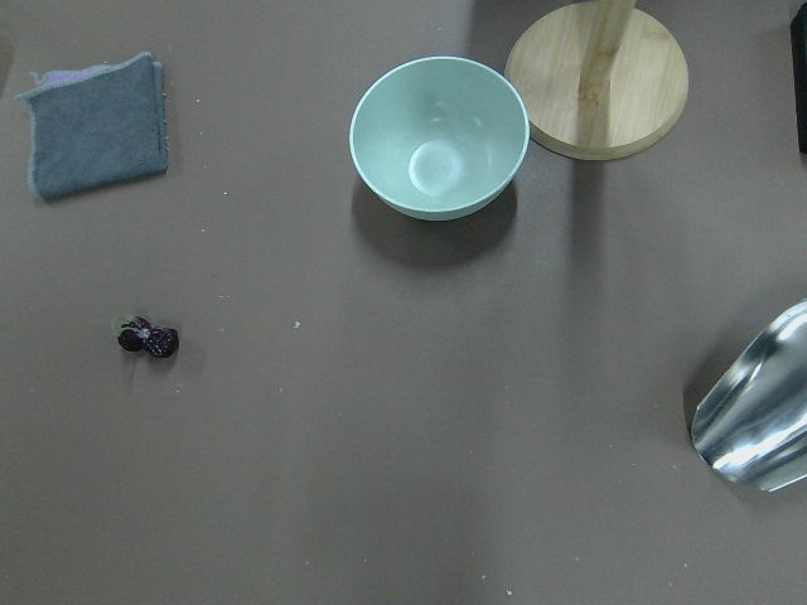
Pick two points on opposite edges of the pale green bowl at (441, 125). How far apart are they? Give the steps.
Physical size ≈ 13.1 cm
Edge pixels: (379, 196), (500, 75)
Apparent size = sqrt((500 - 379)^2 + (196 - 75)^2) = 171 px
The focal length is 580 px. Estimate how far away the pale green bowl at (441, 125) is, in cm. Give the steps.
Distance = focal length * physical size / apparent size = 580 * 13.1 / 171 = 44.4 cm
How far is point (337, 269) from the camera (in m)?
0.474
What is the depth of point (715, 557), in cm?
38.6
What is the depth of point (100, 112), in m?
0.533
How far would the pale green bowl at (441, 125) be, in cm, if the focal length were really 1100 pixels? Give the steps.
Distance = focal length * physical size / apparent size = 1100 * 13.1 / 171 = 84.3 cm
